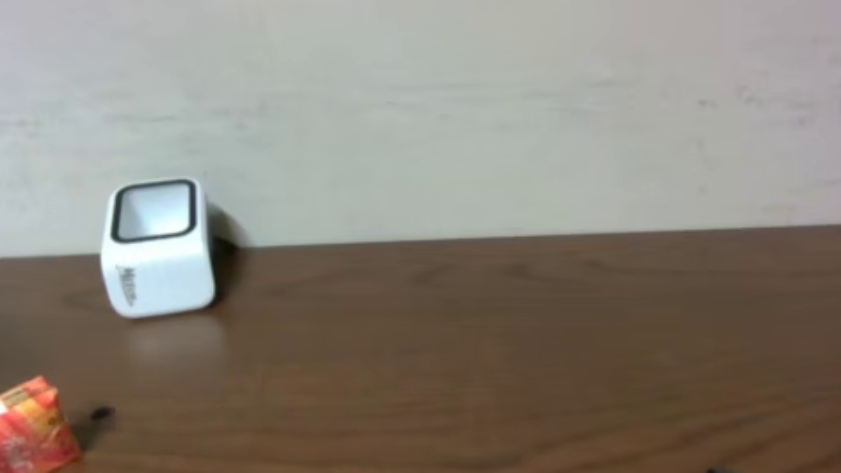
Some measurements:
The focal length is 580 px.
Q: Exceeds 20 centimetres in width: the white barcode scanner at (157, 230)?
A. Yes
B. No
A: B
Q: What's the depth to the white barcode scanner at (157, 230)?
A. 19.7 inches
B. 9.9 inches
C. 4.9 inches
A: A
